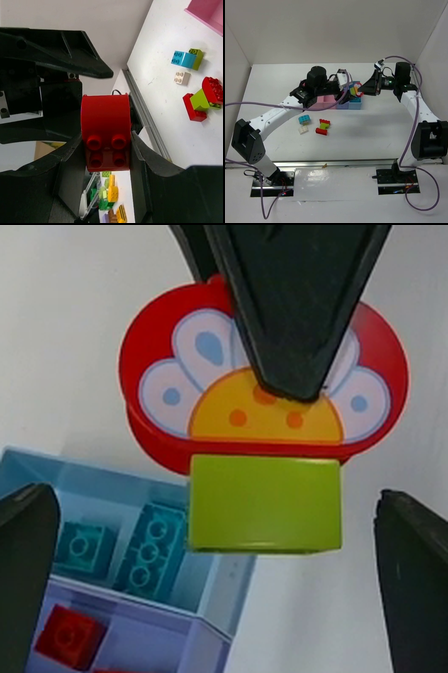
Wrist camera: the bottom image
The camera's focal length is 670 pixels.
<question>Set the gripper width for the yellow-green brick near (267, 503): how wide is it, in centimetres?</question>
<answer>2 cm</answer>
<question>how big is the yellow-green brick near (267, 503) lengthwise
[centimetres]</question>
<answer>3 cm</answer>
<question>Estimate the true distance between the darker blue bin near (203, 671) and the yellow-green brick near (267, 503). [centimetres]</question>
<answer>26 cm</answer>
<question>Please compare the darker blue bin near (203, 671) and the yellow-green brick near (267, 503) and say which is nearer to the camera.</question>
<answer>the yellow-green brick</answer>
